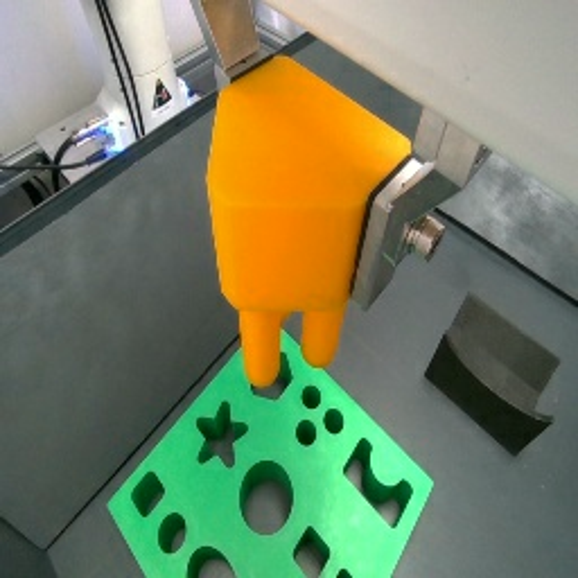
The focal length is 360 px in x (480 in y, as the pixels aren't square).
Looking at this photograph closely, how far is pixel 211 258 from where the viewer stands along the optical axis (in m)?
0.464

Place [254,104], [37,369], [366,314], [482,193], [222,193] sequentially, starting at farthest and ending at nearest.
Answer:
1. [482,193]
2. [366,314]
3. [37,369]
4. [254,104]
5. [222,193]

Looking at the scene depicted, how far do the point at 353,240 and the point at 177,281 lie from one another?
1.175 feet

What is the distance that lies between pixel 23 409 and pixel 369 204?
1.270ft

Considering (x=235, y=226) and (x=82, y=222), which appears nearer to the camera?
(x=235, y=226)

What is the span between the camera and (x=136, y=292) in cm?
41.2

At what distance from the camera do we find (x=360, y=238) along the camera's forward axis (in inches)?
4.63

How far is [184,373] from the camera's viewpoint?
0.443 meters

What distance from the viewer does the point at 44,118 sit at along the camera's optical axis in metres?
0.723

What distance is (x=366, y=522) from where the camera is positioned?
334mm

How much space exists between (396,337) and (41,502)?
0.440m

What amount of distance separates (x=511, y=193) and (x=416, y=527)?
0.403 meters

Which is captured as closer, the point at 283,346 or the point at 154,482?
the point at 154,482

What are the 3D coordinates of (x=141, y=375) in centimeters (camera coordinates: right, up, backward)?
(-16.6, -7.4, -41.5)

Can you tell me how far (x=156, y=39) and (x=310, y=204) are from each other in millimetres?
535

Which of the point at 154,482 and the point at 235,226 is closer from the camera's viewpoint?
the point at 235,226

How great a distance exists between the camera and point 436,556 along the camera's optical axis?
363 mm

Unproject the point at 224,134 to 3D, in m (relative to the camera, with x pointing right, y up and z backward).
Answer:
(-0.020, 0.041, -0.122)

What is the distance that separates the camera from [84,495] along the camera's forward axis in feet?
1.255

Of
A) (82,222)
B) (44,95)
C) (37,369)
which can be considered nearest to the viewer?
(37,369)

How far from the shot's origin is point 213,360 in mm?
466

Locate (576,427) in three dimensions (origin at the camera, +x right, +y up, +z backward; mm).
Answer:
(358, -124, -426)

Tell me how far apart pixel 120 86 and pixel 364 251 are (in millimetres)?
562
